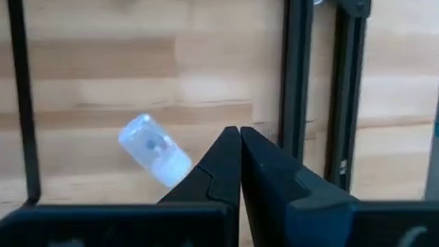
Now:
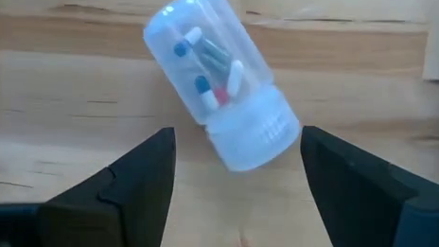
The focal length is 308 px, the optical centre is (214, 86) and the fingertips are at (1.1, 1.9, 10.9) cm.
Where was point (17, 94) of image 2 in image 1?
[55, 152]
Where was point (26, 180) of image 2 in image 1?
[66, 195]
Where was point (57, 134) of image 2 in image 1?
[81, 169]
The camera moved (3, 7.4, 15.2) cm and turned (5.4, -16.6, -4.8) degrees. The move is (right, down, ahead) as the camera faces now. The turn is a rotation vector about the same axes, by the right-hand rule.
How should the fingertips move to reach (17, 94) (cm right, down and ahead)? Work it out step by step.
Match in image 1: (55, 152)
Lens distortion: small
Corrected for the turn = (55, 152) rotated by (-5.4, 16.6, 4.8) degrees = (148, 166)
Disparity in x = 148 - 17 = 131 px
Pixels from centre = 148 - 214 = -66 px
Depth = (focal length · move right - pixels from centre · move ahead) / disparity = (308 · 3 - (-66) · 15.2) / 131 = (924 - (-1003.2)) / 131 = 1927.2 / 131 = 14.7 cm
Right of the camera = (x - centre x) · depth / focal length = (17 - 214) · 14.7 / 308 = -9.4 cm
Down from the camera = (y - centre y) · depth / focal length = (94 - 86) · 14.7 / 308 = 0.4 cm
Offset = (right, down, depth) - fingertips = (-9.4, 0.4, 14.7) - (1.1, 1.9, 10.9) = (-10.5, -1.5, 3.8) cm
Would the fingertips close on that exact spot? no
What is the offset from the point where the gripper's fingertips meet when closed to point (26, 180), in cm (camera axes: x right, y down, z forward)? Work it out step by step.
Match in image 1: (66, 195)
Lens distortion: small
Corrected for the turn = (66, 195) rotated by (-5.4, 16.6, 4.8) degrees = (153, 208)
Disparity in x = 153 - 26 = 127 px
Pixels from centre = 153 - 214 = -61 px
Depth = (focal length · move right - pixels from centre · move ahead) / disparity = (308 · 3 - (-61) · 15.2) / 127 = (924 - (-927.2)) / 127 = 1851.2 / 127 = 14.6 cm
Right of the camera = (x - centre x) · depth / focal length = (26 - 214) · 14.6 / 308 = -8.9 cm
Down from the camera = (y - centre y) · depth / focal length = (180 - 86) · 14.6 / 308 = 4.5 cm
Offset = (right, down, depth) - fingertips = (-8.9, 4.5, 14.6) - (1.1, 1.9, 10.9) = (-10.0, 2.6, 3.7) cm
Would the fingertips close on that exact spot? no
